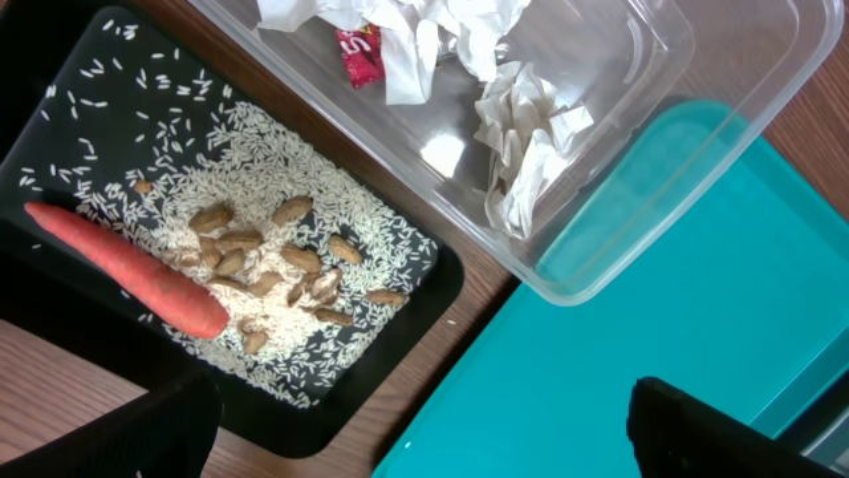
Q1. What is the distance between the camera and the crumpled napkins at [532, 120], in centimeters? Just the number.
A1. 23.2

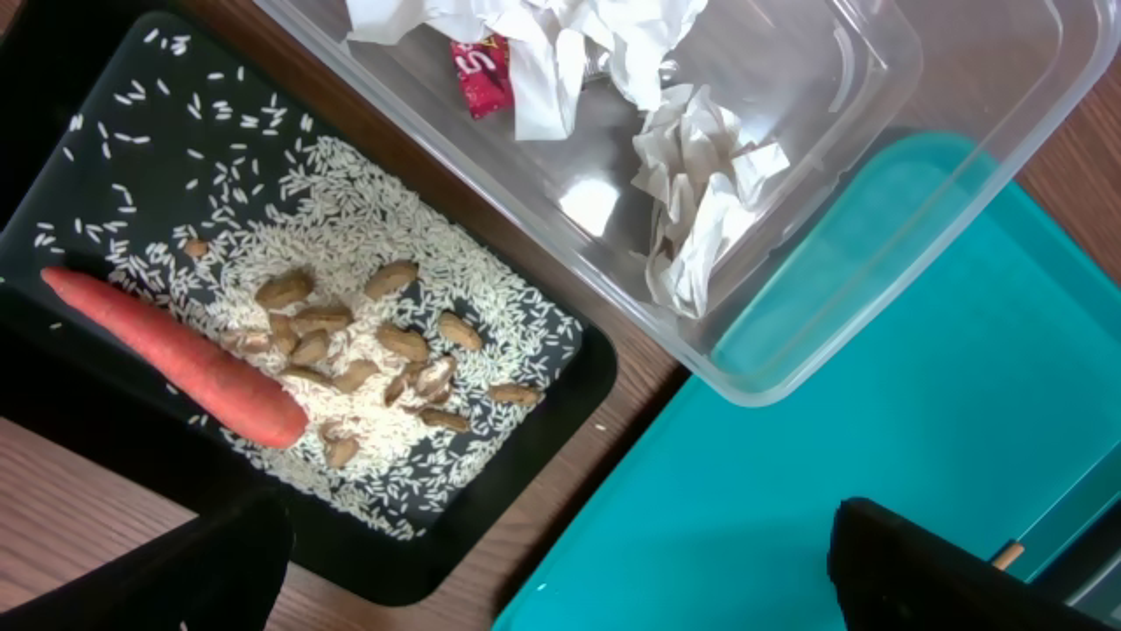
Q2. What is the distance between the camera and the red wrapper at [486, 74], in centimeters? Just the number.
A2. 22.7

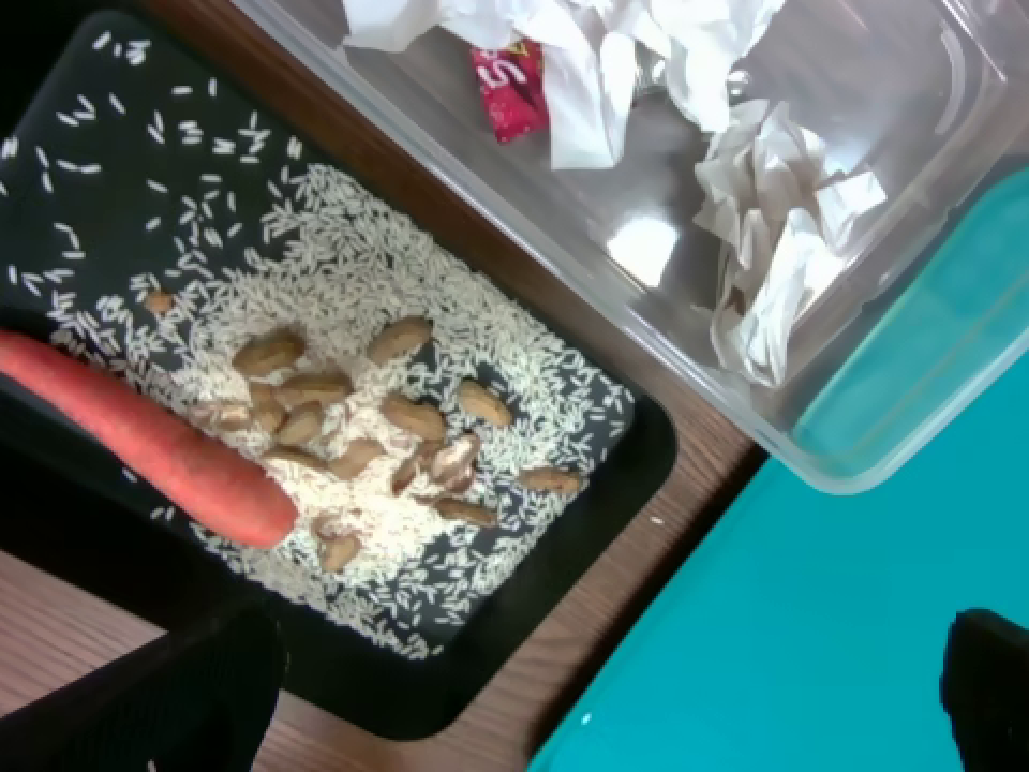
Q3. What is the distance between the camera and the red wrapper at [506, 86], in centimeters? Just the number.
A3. 22.7

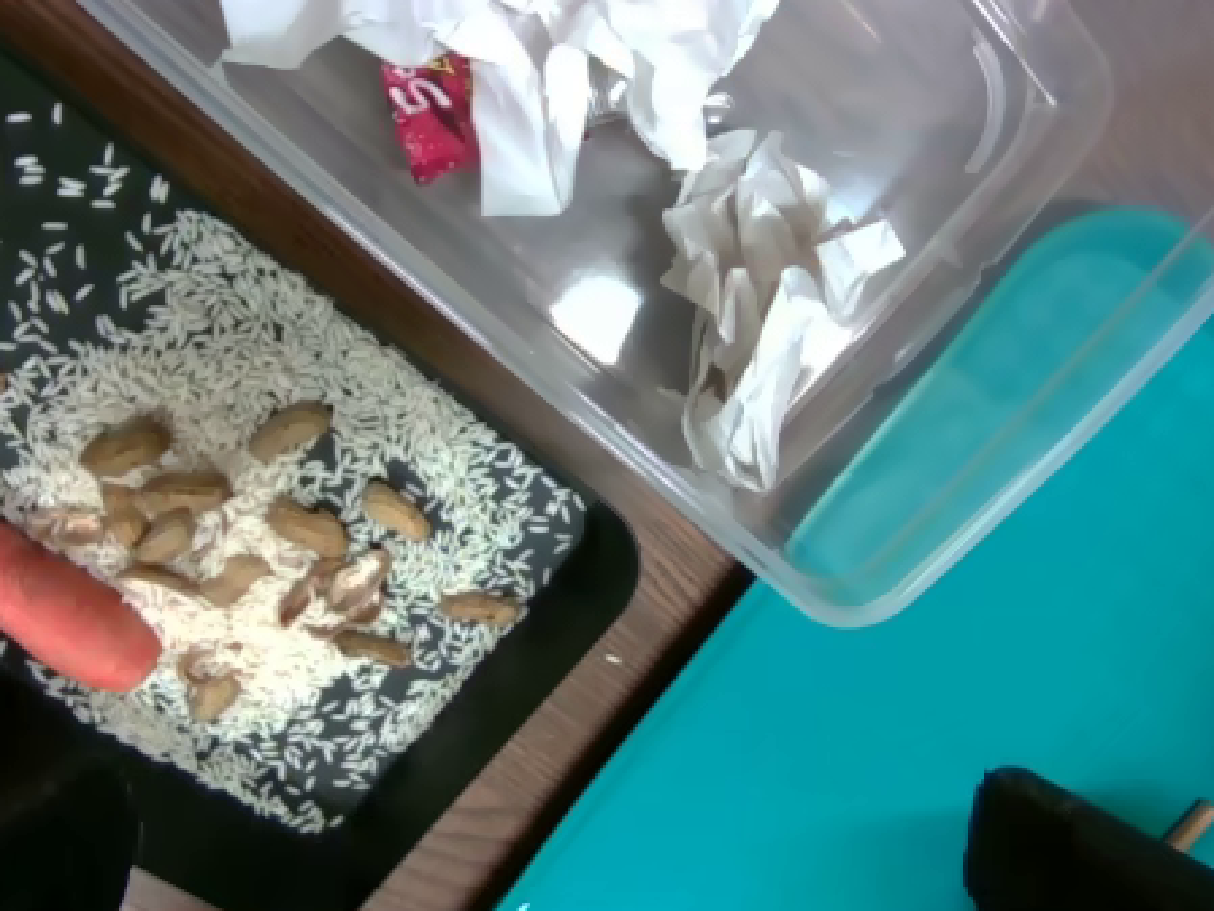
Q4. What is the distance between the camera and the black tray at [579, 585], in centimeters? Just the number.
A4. 30.5

